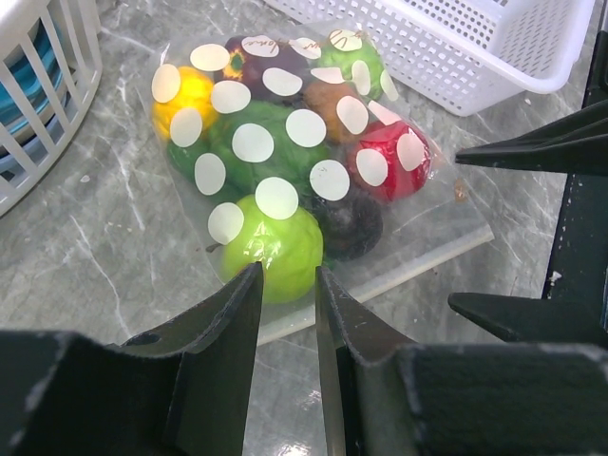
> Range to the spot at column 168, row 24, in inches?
That's 15.0 in.
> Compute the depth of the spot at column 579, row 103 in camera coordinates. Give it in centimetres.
It's roughly 47.9 cm from the lens.
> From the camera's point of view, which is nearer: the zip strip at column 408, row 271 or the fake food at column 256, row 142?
It's the fake food.
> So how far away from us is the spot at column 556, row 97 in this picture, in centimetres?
Close to 47.3 cm.
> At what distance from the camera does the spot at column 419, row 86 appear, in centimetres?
That's 40.5 cm.
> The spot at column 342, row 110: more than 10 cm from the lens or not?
Yes.
